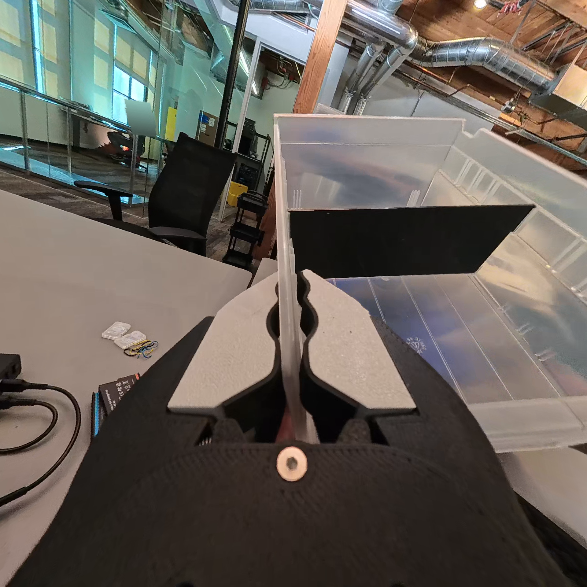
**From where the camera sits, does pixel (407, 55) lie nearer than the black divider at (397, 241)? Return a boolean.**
false

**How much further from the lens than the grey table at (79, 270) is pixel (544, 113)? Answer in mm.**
3229

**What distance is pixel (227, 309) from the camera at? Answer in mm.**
97

